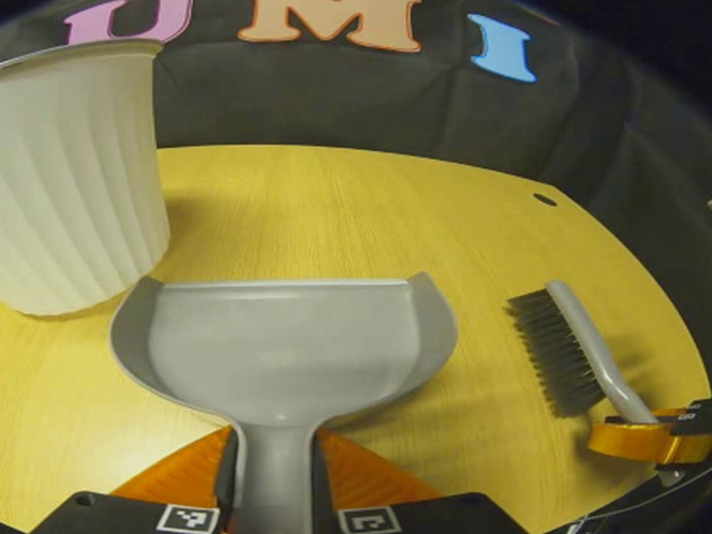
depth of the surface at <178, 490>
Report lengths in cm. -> ~7 centimetres
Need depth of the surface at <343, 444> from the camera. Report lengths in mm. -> ~111 millimetres
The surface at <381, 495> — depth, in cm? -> ~8 centimetres
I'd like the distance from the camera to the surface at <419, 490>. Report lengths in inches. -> ~3 inches
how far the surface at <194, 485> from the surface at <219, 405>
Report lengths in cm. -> ~8 centimetres
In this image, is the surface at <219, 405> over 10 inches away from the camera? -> No
